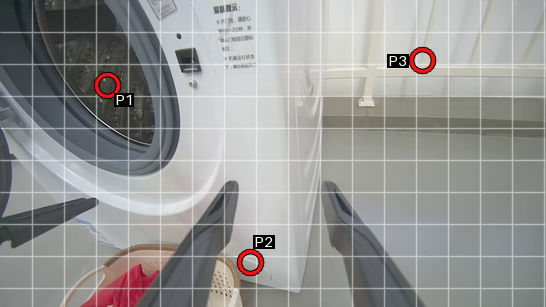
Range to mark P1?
55.2 cm.

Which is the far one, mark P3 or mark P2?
Mark P3.

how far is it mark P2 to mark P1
59.3 cm.

